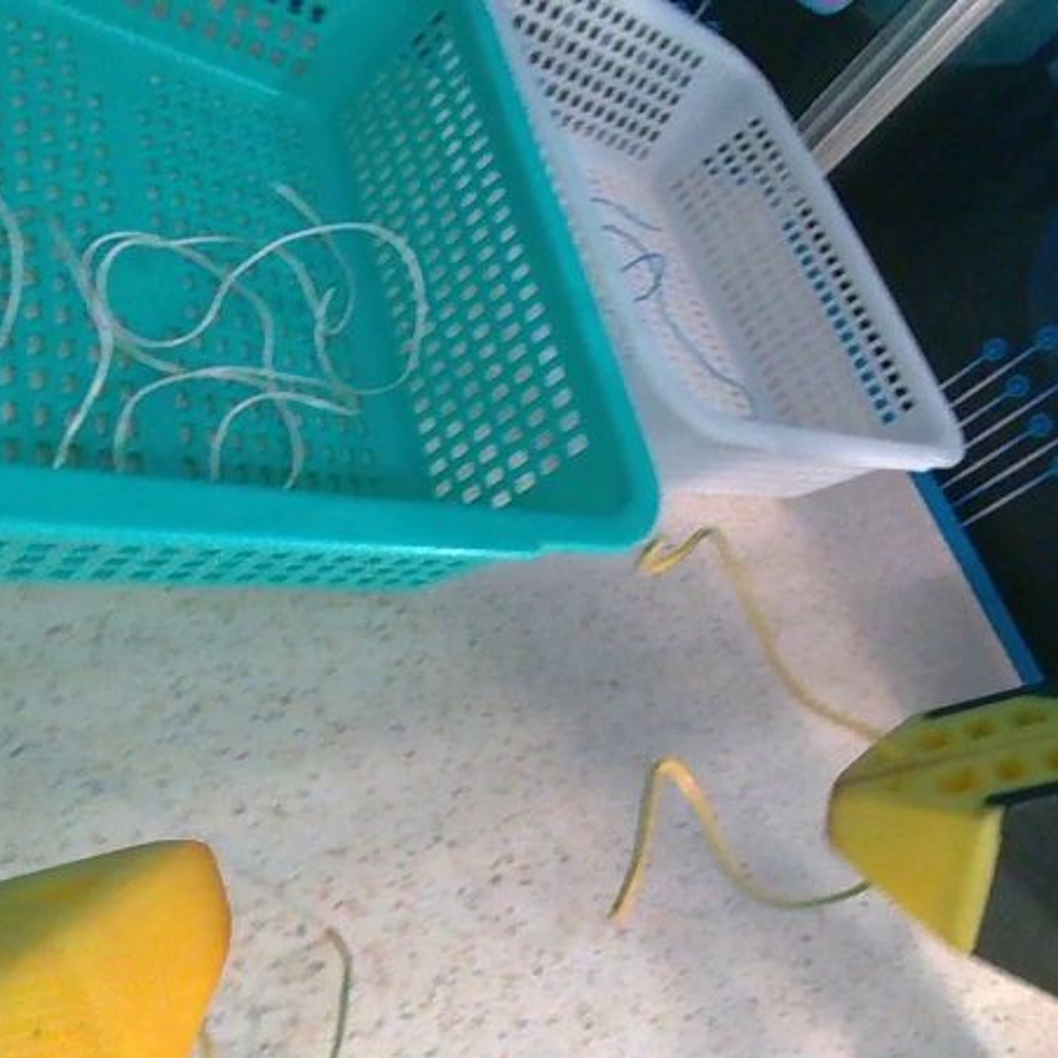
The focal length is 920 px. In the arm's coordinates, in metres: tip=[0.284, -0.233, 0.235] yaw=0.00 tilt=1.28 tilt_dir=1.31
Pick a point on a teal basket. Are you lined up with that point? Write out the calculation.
Teal basket: pixel (111, 116)
Spot straight below the gripper: below the picture
Error right in the picture: about -0.137 m
Error up in the picture: about 0.352 m
Picture right, in the arm's axes = (cos(yaw), sin(yaw)) = (cos(0.00), sin(0.00)) = (1.000, 0.000)
Picture up, in the arm's axes = (-sin(yaw), cos(yaw)) = (0.000, 1.000)
Move = error right * picture right + error up * picture up = -0.137 * (1.000, 0.000) + 0.352 * (0.000, 1.000) = (-0.137, 0.352) m
Goal = tip + move = (0.284, -0.233) + (-0.137, 0.352) = (0.147, 0.119) m
Length of the move = sqrt((-0.137)^2 + 0.352^2) = 0.378 m
Lined up (within 0.02 m)? 0.378 >= 0.02, so no
